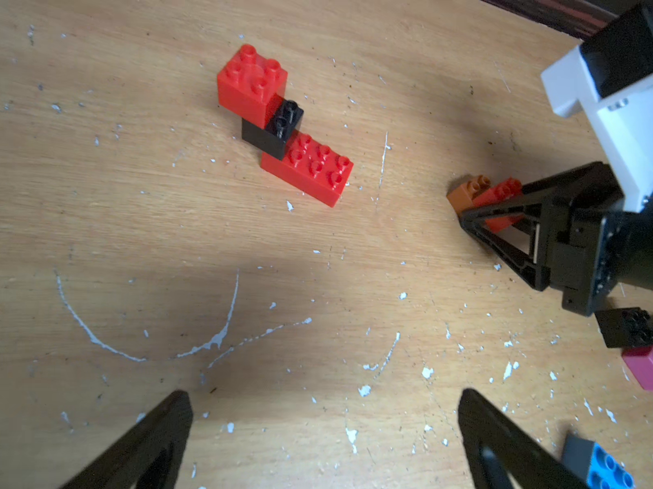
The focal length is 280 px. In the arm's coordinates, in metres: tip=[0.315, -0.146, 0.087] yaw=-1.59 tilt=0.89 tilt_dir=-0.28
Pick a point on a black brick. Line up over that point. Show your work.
Black brick: pixel (276, 126)
Going straight down, the gripper lands at: (278, 387)
Error right in the picture ≈ -0.017 m
Error up in the picture ≈ 0.145 m
Picture right, in the arm's axes = (cos(yaw), sin(yaw)) = (cos(-1.59), sin(-1.59)) = (-0.019, -1.000)
Picture up, in the arm's axes = (-sin(yaw), cos(yaw)) = (1.000, -0.019)
Move = error right × picture right + error up × picture up = -0.017 × (-0.019, -1.000) + 0.145 × (1.000, -0.019) = (0.145, 0.014) m
Goal = tip + move = (0.315, -0.146) + (0.145, 0.014) = (0.460, -0.132) m
Distance to move = √(0.145² + 0.014²) = 0.146 m
Lined up before the move (within 0.02 m)? 0.146 ≥ 0.02, so no
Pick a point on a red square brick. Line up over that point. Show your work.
Red square brick: pixel (249, 80)
Going straight down, the gripper lands at: (278, 387)
Error right in the picture ≈ -0.036 m
Error up in the picture ≈ 0.158 m
Picture right, in the arm's axes = (cos(yaw), sin(yaw)) = (cos(-1.59), sin(-1.59)) = (-0.019, -1.000)
Picture up, in the arm's axes = (-sin(yaw), cos(yaw)) = (1.000, -0.019)
Move = error right × picture right + error up × picture up = -0.036 × (-0.019, -1.000) + 0.158 × (1.000, -0.019) = (0.159, 0.033) m
Goal = tip + move = (0.315, -0.146) + (0.159, 0.033) = (0.474, -0.113) m
Distance to move = √(0.159² + 0.033²) = 0.162 m
Lined up before the move (within 0.02 m)? 0.162 ≥ 0.02, so no
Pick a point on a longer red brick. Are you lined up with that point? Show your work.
Longer red brick: pixel (312, 174)
Going straight down, the gripper lands at: (278, 387)
Error right in the picture ≈ 0.013 m
Error up in the picture ≈ 0.131 m
Picture right, in the arm's axes = (cos(yaw), sin(yaw)) = (cos(-1.59), sin(-1.59)) = (-0.019, -1.000)
Picture up, in the arm's axes = (-sin(yaw), cos(yaw)) = (1.000, -0.019)
Move = error right × picture right + error up × picture up = 0.013 × (-0.019, -1.000) + 0.131 × (1.000, -0.019) = (0.131, -0.015) m
Goal = tip + move = (0.315, -0.146) + (0.131, -0.015) = (0.446, -0.161) m
Distance to move = √(0.131² + (-0.015)²) = 0.132 m
Lined up (within 0.02 m)? 0.132 ≥ 0.02, so no
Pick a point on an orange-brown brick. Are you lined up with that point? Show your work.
Orange-brown brick: pixel (463, 192)
Going straight down, the gripper lands at: (278, 387)
Error right in the picture ≈ 0.148 m
Error up in the picture ≈ 0.141 m
Picture right, in the arm's axes = (cos(yaw), sin(yaw)) = (cos(-1.59), sin(-1.59)) = (-0.019, -1.000)
Picture up, in the arm's axes = (-sin(yaw), cos(yaw)) = (1.000, -0.019)
Move = error right × picture right + error up × picture up = 0.148 × (-0.019, -1.000) + 0.141 × (1.000, -0.019) = (0.138, -0.151) m
Goal = tip + move = (0.315, -0.146) + (0.138, -0.151) = (0.453, -0.297) m
Distance to move = √(0.138² + (-0.151)²) = 0.205 m
Lined up (within 0.02 m)? 0.205 ≥ 0.02, so no
